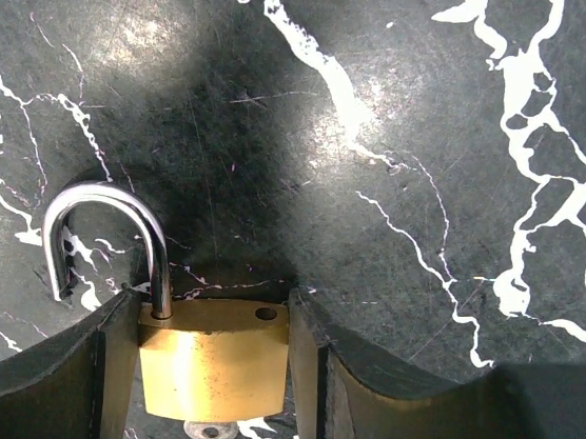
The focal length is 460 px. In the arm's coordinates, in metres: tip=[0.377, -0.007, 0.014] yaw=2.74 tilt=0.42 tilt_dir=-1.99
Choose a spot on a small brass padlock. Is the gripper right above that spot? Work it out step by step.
Small brass padlock: pixel (210, 340)
Where the gripper would land: (213, 299)
Offset right in the picture ≈ -0.001 m
Offset up in the picture ≈ -0.005 m
Picture right, in the arm's axes = (cos(yaw), sin(yaw)) = (cos(2.74), sin(2.74)) = (-0.920, 0.391)
Picture up, in the arm's axes = (-sin(yaw), cos(yaw)) = (-0.391, -0.920)
Move = offset right · picture right + offset up · picture up = -0.001 · (-0.920, 0.391) + (-0.005) · (-0.391, -0.920) = (0.003, 0.004) m
Target = tip + move = (0.377, -0.007) + (0.003, 0.004) = (0.380, -0.003) m
Length of the move = √(0.003² + 0.004²) = 0.005 m
Lined up (within 0.02 m)? 0.005 < 0.02, so yes
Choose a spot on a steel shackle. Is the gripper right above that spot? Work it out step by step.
Steel shackle: pixel (83, 193)
Where the gripper would land: (213, 299)
Offset right in the picture ≈ -0.037 m
Offset up in the picture ≈ 0.038 m
Picture right, in the arm's axes = (cos(yaw), sin(yaw)) = (cos(2.74), sin(2.74)) = (-0.920, 0.391)
Picture up, in the arm's axes = (-sin(yaw), cos(yaw)) = (-0.391, -0.920)
Move = offset right · picture right + offset up · picture up = -0.037 · (-0.920, 0.391) + 0.038 · (-0.391, -0.920) = (0.019, -0.049) m
Target = tip + move = (0.377, -0.007) + (0.019, -0.049) = (0.396, -0.056) m
Length of the move = √(0.019² + (-0.049)²) = 0.053 m
Lined up (within 0.02 m)? 0.053 ≥ 0.02, so no
